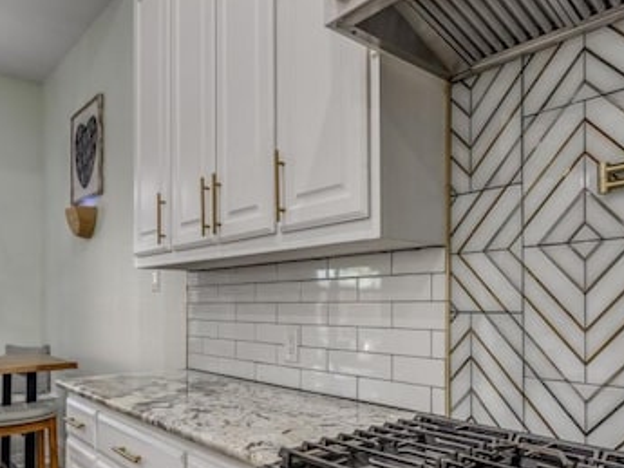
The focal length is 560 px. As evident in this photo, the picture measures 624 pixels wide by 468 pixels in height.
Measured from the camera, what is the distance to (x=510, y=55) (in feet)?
4.83

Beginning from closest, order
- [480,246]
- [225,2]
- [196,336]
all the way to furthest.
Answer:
[480,246] < [225,2] < [196,336]

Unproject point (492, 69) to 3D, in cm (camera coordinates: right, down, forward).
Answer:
(47, -42, 154)

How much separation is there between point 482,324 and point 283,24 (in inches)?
38.8

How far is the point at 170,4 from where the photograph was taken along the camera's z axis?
220 cm

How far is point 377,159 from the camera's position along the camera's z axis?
1369mm

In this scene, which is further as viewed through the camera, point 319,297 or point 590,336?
point 319,297

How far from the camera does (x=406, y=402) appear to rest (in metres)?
1.58

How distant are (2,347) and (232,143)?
338 cm

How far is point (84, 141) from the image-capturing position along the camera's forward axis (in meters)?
3.75

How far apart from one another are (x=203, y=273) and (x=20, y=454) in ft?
8.34

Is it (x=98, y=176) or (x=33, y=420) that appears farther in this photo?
(x=98, y=176)

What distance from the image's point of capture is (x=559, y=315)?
52.0 inches

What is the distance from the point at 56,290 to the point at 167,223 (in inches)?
96.1

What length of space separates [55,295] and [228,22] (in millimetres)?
3063

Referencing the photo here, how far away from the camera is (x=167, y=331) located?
268 centimetres

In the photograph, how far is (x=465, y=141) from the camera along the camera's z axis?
157 centimetres

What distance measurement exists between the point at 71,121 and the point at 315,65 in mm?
3036

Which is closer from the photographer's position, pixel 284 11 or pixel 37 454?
pixel 284 11

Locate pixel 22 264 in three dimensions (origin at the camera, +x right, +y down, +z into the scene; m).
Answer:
(-2.29, 0.26, 4.36)

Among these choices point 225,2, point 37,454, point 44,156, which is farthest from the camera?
point 44,156

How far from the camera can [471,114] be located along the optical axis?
1573mm

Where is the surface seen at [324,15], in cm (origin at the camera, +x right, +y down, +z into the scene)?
(3, -51, 141)
